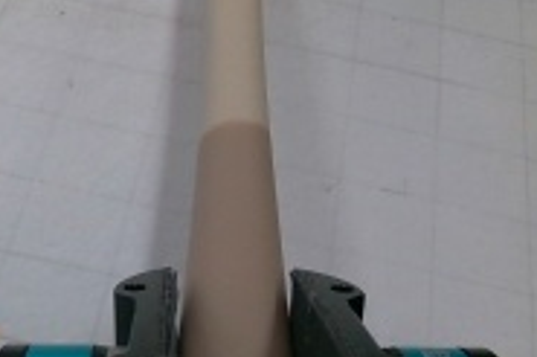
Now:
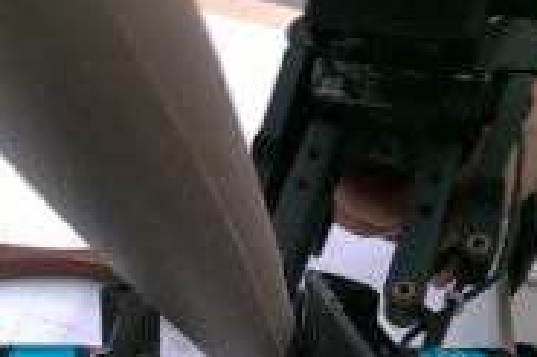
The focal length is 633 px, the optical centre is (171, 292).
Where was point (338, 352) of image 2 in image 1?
on the gripper
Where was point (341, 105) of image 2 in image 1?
out of view
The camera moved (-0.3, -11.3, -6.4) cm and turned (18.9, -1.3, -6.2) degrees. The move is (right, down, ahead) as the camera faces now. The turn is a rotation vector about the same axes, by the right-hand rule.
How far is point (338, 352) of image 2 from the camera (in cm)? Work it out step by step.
In image 1: it moves with the camera, so can't triangulate
Estimated depth ≈ 9.2 cm
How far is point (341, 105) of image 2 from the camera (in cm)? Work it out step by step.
In image 1: out of view, so can't triangulate
Estimated depth ≈ 18.6 cm
